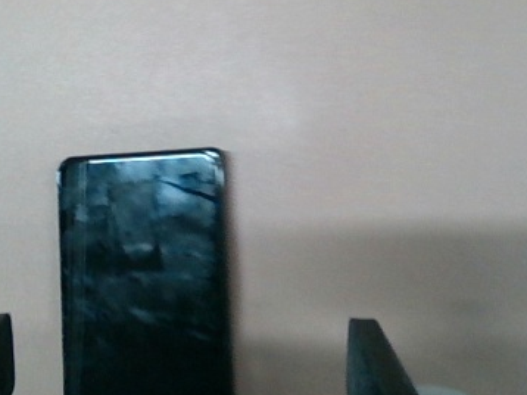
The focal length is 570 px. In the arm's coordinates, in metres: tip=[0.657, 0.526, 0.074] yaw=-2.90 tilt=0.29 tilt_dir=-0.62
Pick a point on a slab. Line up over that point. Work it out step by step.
Slab: pixel (147, 314)
Where the gripper would land: (228, 288)
Gap right in the picture ≈ -0.033 m
Gap up in the picture ≈ -0.010 m
Picture right, in the arm's axes = (cos(yaw), sin(yaw)) = (cos(-2.90), sin(-2.90)) = (-0.971, -0.239)
Picture up, in the arm's axes = (-sin(yaw), cos(yaw)) = (0.239, -0.971)
Move = gap right × picture right + gap up × picture up = -0.033 × (-0.971, -0.239) + (-0.010) × (0.239, -0.971) = (0.030, 0.018) m
New position = tip + move = (0.657, 0.526) + (0.030, 0.018) = (0.687, 0.544) m
Distance to move = √(0.030² + 0.018²) = 0.035 m
Already lined up (within 0.02 m)? 0.035 ≥ 0.02, so no
